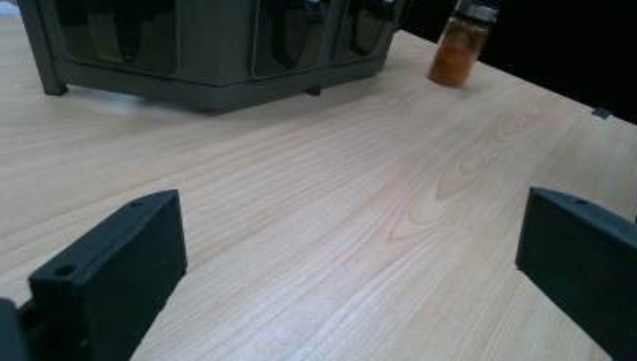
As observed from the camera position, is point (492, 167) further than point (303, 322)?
Yes

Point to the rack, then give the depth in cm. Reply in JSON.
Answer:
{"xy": [204, 41], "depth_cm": 27.1}

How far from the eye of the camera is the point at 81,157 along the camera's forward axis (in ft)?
0.79

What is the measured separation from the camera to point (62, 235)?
18.7 centimetres

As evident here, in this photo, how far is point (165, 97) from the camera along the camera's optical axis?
300 millimetres

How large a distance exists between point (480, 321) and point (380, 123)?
225mm

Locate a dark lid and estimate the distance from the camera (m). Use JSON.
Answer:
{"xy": [477, 10], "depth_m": 0.450}

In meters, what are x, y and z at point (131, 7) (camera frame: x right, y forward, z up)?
(-0.133, 0.247, 0.124)

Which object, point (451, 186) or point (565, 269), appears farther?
point (451, 186)

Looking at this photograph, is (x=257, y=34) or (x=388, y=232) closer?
(x=388, y=232)

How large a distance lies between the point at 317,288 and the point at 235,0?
21.5 cm

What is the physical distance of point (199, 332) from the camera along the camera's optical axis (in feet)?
0.53

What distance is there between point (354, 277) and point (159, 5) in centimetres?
23.4

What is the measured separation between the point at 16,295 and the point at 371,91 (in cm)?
38.6

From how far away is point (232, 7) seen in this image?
0.860 ft

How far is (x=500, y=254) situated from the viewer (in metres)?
0.24

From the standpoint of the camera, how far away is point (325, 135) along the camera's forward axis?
33.0cm

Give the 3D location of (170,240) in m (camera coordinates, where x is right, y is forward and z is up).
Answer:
(-0.036, 0.085, -0.015)

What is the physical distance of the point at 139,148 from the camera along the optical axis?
0.26m
